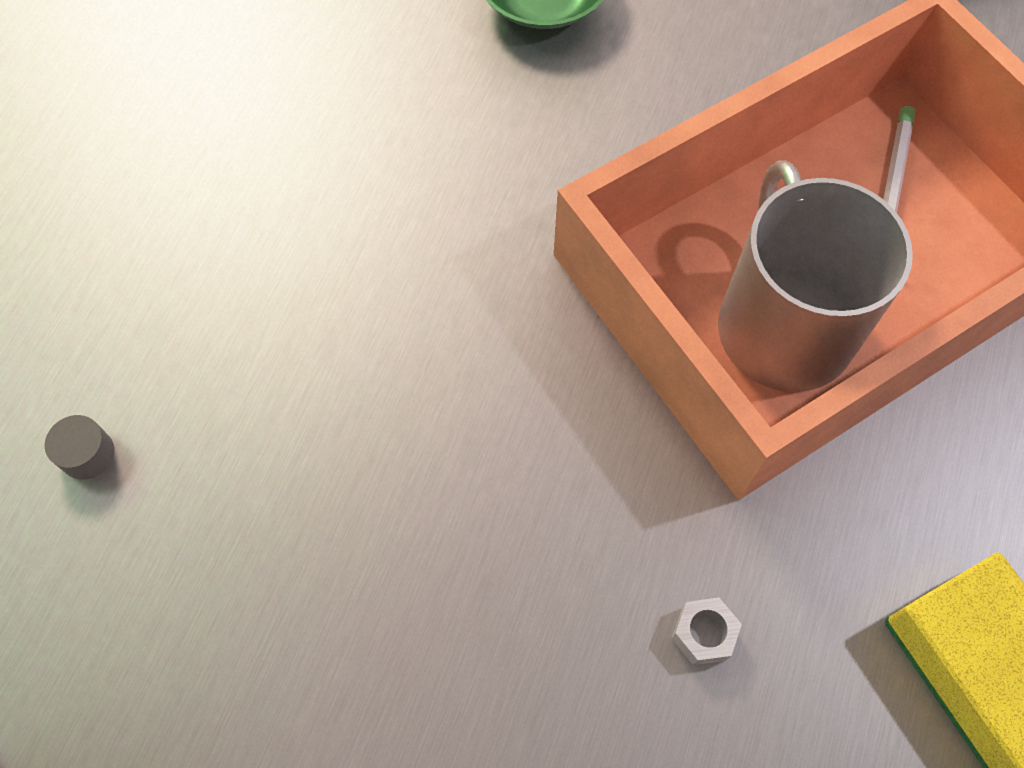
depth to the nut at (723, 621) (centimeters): 57.6
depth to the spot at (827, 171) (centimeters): 71.0
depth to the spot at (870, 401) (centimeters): 59.5
